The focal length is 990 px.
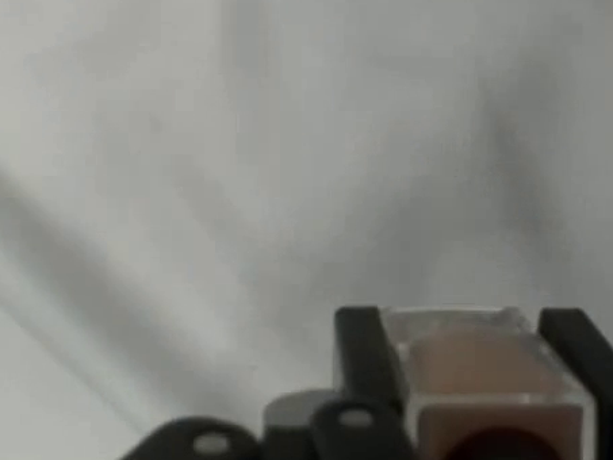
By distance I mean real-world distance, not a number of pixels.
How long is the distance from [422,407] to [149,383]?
13.6 centimetres

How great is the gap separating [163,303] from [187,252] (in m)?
0.015

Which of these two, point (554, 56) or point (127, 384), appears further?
point (127, 384)

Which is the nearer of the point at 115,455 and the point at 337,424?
the point at 337,424

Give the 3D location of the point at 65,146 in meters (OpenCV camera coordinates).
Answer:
(-0.059, -0.020, 0.241)

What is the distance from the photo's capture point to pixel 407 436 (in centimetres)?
12.3

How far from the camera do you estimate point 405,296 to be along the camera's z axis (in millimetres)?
253

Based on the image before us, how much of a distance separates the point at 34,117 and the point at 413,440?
14.3 cm

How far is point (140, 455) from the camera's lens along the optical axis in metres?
0.117

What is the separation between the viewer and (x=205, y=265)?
250 mm

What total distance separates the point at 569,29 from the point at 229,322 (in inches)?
4.32

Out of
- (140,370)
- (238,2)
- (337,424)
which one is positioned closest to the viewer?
(337,424)

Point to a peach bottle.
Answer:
[482,368]

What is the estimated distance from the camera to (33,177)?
24.3 centimetres

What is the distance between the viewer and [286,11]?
23.3 cm

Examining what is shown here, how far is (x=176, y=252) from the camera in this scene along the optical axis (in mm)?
249

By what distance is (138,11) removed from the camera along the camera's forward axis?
233 millimetres

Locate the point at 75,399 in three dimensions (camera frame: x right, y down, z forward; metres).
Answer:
(-0.061, 0.045, 0.259)
